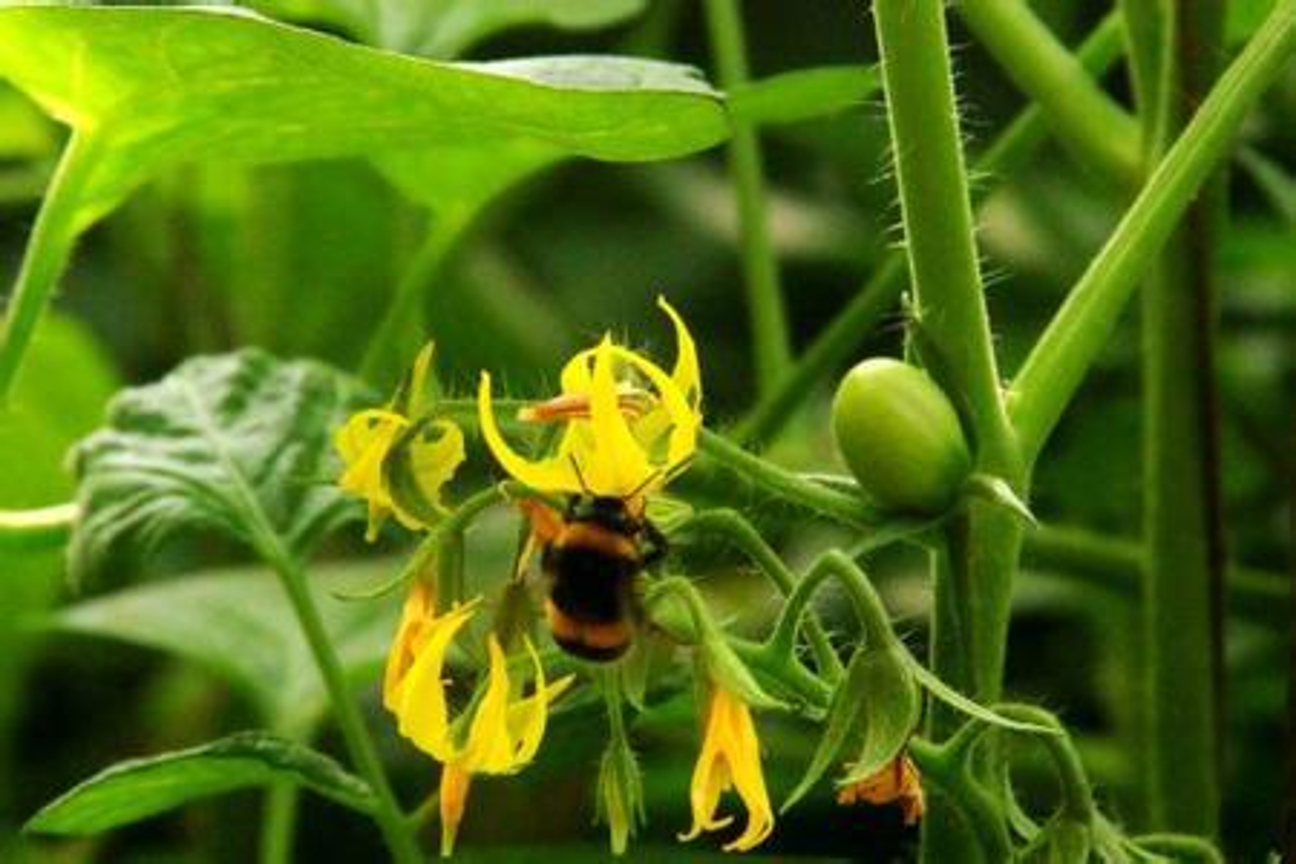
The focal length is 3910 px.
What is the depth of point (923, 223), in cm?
42.5
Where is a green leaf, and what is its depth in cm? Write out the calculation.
Position in the image: (194, 781)
Endpoints: (24, 828), (364, 781)
Apparent span = sqrt((364 - 24)**2 + (828 - 781)**2) = 343 px
Actual span ~ 4.3 cm
Distance = focal length * actual span / apparent span = 3910 * 4.3 / 343 = 49.0 cm
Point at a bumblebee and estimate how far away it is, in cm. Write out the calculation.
Position in the image: (594, 571)
Endpoints: (594, 496), (594, 660)
Apparent span = 660 - 496 = 164 px
Actual span ~ 1.7 cm
Distance = focal length * actual span / apparent span = 3910 * 1.7 / 164 = 40.5 cm
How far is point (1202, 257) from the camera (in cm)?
52.7
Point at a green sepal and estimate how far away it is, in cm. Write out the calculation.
Position in the image: (836, 727)
Endpoints: (787, 810), (868, 652)
Apparent span = sqrt((868 - 787)**2 + (810 - 652)**2) = 178 px
Actual span ~ 1.8 cm
Distance = focal length * actual span / apparent span = 3910 * 1.8 / 178 = 39.5 cm
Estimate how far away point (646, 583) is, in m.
0.41
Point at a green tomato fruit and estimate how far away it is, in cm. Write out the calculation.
Position in the image: (900, 436)
Endpoints: (859, 364), (943, 511)
Apparent span = sqrt((943 - 859)**2 + (511 - 364)**2) = 169 px
Actual span ~ 1.8 cm
Distance = focal length * actual span / apparent span = 3910 * 1.8 / 169 = 41.6 cm
